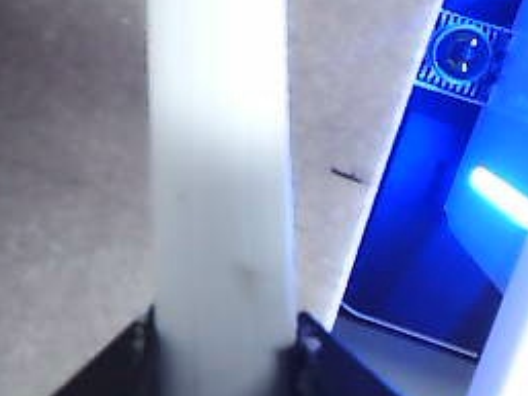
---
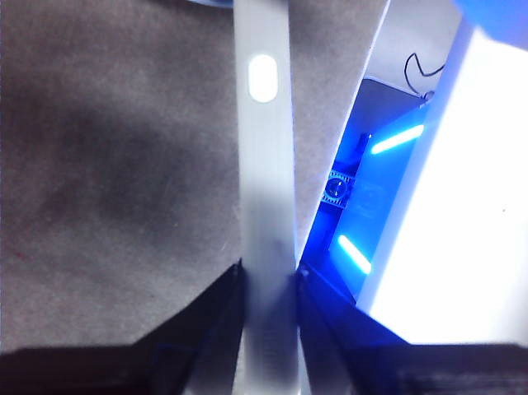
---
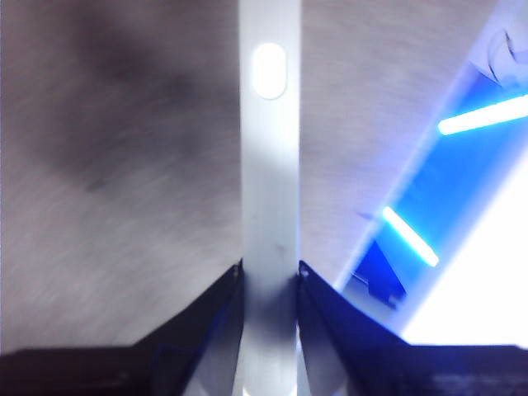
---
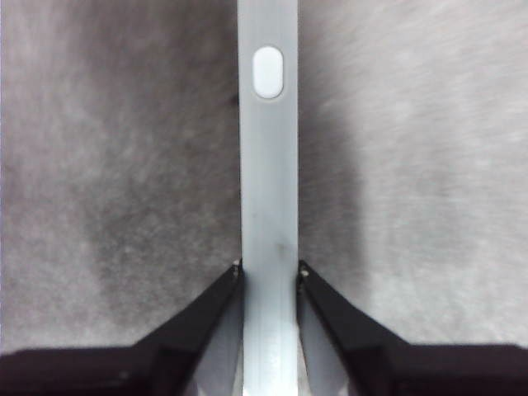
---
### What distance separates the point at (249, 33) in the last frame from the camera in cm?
11.2

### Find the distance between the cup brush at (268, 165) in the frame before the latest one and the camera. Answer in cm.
11.3

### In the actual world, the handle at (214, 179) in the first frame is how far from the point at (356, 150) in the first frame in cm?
12.6

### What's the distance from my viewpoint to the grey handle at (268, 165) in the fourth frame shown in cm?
11.5

